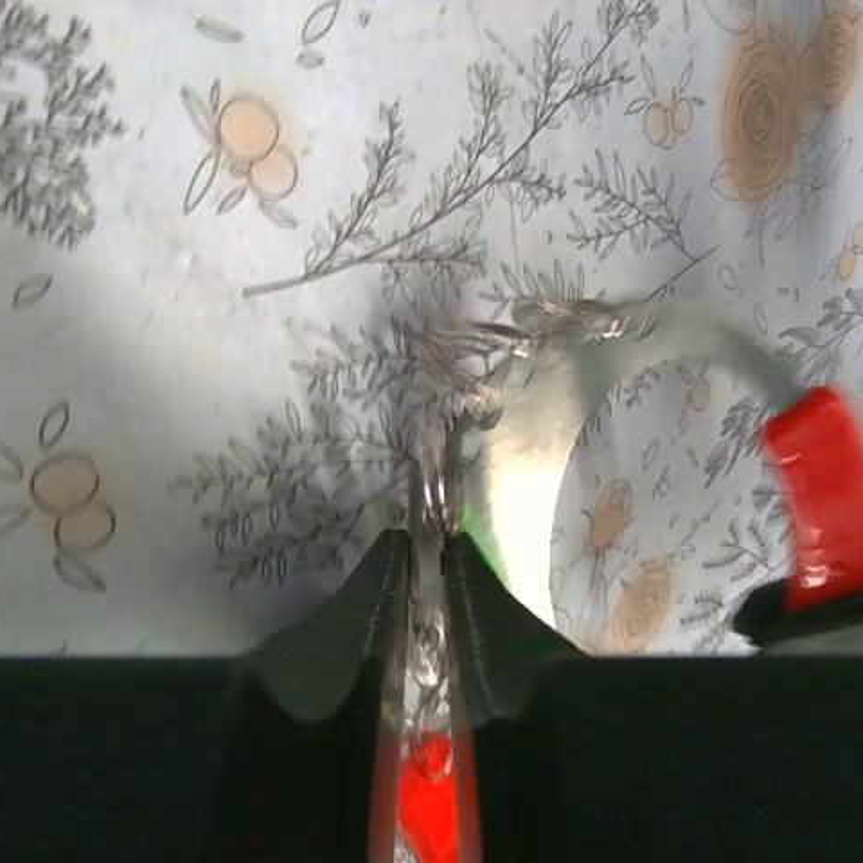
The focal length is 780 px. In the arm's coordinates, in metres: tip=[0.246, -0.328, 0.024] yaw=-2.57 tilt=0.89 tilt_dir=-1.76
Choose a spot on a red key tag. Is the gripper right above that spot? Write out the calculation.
Red key tag: pixel (430, 809)
Where the gripper would land: (393, 520)
Offset right in the picture ≈ 0.007 m
Offset up in the picture ≈ -0.072 m
Picture right, in the arm's axes = (cos(yaw), sin(yaw)) = (cos(-2.57), sin(-2.57)) = (-0.841, -0.541)
Picture up, in the arm's axes = (-sin(yaw), cos(yaw)) = (0.541, -0.841)
Move = offset right × picture right + offset up × picture up = 0.007 × (-0.841, -0.541) + (-0.072) × (0.541, -0.841) = (-0.045, 0.057) m
Target = tip + move = (0.246, -0.328) + (-0.045, 0.057) = (0.201, -0.271) m
Length of the move = √((-0.045)² + 0.057²) = 0.073 m
Lined up (within 0.02 m)? 0.073 ≥ 0.02, so no
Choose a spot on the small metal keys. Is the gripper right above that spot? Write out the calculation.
Small metal keys: pixel (444, 459)
Where the gripper would land: (393, 520)
Offset right in the picture ≈ 0.014 m
Offset up in the picture ≈ 0.010 m
Picture right, in the arm's axes = (cos(yaw), sin(yaw)) = (cos(-2.57), sin(-2.57)) = (-0.841, -0.541)
Picture up, in the arm's axes = (-sin(yaw), cos(yaw)) = (0.541, -0.841)
Move = offset right × picture right + offset up × picture up = 0.014 × (-0.841, -0.541) + 0.010 × (0.541, -0.841) = (-0.006, -0.016) m
Target = tip + move = (0.246, -0.328) + (-0.006, -0.016) = (0.240, -0.344) m
Length of the move = √((-0.006)² + (-0.016)²) = 0.017 m
Lined up (within 0.02 m)? 0.017 < 0.02, so yes
